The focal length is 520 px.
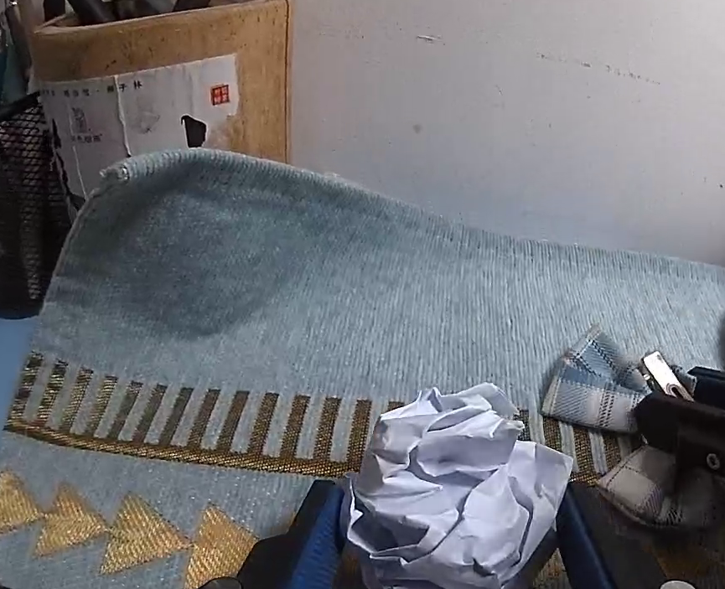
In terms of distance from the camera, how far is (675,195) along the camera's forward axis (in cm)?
21.4

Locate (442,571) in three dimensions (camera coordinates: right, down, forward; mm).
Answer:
(14, 52, 85)

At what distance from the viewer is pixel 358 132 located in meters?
0.219

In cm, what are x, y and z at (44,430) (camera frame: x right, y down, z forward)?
(-11.4, 4.2, 15.2)

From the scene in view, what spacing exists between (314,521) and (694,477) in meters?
0.115

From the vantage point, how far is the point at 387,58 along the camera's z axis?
198 millimetres

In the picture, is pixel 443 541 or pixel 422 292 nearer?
pixel 443 541

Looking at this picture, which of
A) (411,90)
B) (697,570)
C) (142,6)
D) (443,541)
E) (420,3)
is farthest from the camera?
(411,90)

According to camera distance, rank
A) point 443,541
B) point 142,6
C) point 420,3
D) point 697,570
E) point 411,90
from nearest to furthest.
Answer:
point 443,541 → point 697,570 → point 142,6 → point 420,3 → point 411,90

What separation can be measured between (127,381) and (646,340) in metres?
0.203

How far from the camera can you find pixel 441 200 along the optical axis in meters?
0.234

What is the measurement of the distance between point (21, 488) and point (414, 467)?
0.134 metres

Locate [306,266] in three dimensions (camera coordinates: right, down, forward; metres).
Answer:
(-0.022, -0.011, 0.198)

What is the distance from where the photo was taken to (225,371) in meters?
0.176

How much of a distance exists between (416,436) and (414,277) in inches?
4.57

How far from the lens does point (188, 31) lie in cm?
12.8

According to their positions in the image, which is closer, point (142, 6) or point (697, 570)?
point (697, 570)

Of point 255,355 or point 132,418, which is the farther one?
point 255,355

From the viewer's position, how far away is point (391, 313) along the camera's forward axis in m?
0.197

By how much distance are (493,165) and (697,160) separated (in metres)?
0.100

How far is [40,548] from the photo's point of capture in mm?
121

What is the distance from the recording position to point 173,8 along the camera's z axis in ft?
0.439

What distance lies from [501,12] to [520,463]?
17.1 cm
